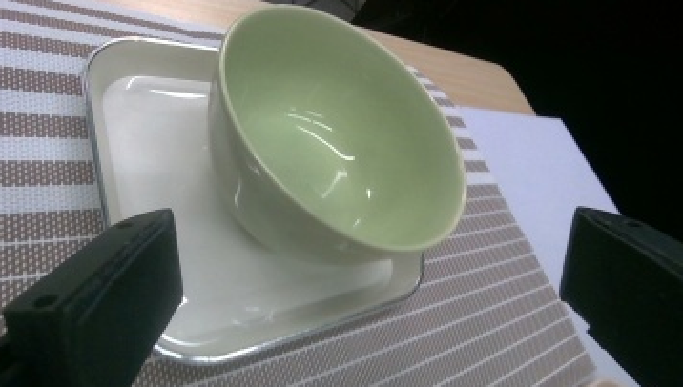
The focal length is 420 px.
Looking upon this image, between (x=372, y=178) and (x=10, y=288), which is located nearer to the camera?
(x=10, y=288)

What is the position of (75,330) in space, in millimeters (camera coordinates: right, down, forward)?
(-36, 18, 54)

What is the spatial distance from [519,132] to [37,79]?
15.67 inches

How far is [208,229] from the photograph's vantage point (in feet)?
0.598

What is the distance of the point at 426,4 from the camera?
133.5cm

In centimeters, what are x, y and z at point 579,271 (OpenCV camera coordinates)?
(5.0, 1.7, 8.8)

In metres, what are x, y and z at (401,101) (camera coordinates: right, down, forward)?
(0.031, -0.048, 0.218)

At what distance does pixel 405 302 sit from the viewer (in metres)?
0.230

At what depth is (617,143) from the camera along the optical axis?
3.425 feet

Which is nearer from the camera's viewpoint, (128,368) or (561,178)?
(128,368)

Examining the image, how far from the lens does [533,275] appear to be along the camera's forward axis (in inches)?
12.23

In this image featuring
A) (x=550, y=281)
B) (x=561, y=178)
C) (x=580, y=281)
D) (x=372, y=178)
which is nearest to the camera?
(x=580, y=281)

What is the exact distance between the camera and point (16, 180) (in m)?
0.152

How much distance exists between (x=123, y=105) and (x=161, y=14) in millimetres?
104

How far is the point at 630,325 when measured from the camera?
7.6 cm

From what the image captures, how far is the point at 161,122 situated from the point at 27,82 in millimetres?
55

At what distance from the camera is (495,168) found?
14.12 inches

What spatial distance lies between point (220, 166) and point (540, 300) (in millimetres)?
252

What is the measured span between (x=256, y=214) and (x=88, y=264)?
0.094m

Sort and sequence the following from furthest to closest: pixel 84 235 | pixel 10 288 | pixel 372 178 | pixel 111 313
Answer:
pixel 372 178 > pixel 84 235 > pixel 10 288 > pixel 111 313

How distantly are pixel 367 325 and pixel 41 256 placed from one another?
0.469ft

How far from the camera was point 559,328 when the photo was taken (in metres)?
0.295

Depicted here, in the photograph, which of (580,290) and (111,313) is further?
(580,290)
